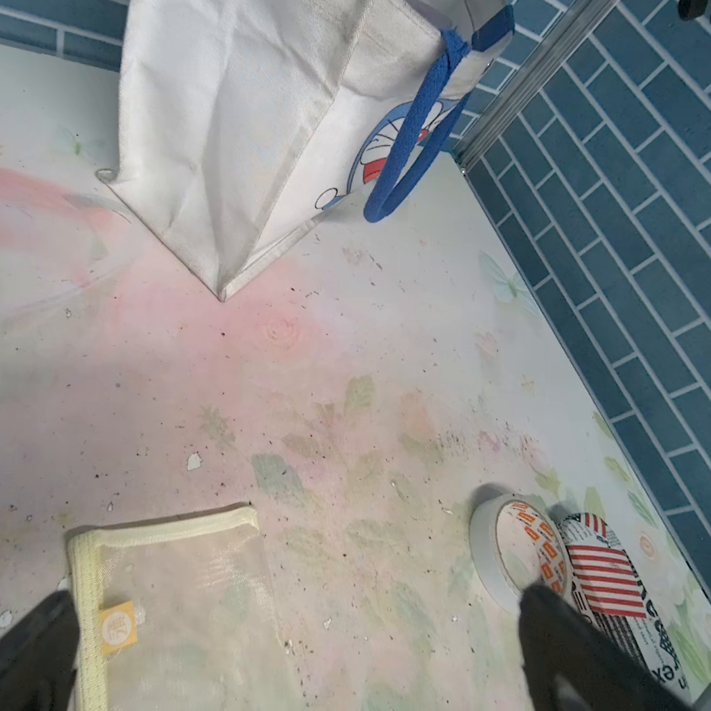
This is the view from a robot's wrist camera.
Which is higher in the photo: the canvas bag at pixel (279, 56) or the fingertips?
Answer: the canvas bag at pixel (279, 56)
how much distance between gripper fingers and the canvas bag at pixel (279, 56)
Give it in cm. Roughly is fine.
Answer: 28 centimetres
